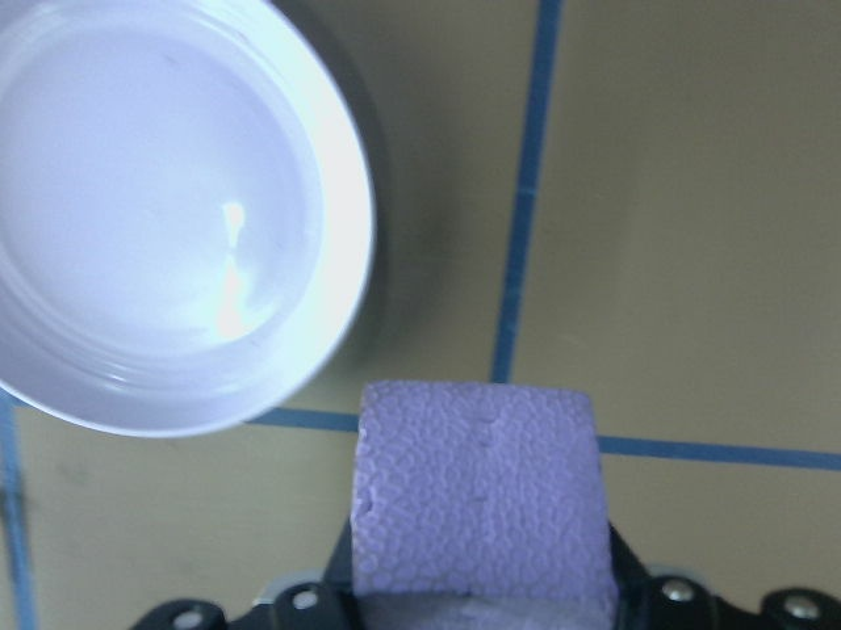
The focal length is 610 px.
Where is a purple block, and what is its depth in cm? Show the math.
Location: (480, 502)
Edge pixels: (355, 484), (605, 505)
Size in pixels = sqrt((605 - 355)**2 + (505 - 484)**2) = 251 px
Real size ~ 5.2 cm
Depth = focal length * real size / size in pixels = 610 * 5.2 / 251 = 12.6 cm
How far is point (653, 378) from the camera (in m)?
0.303
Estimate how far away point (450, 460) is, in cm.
12.9
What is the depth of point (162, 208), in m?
0.266
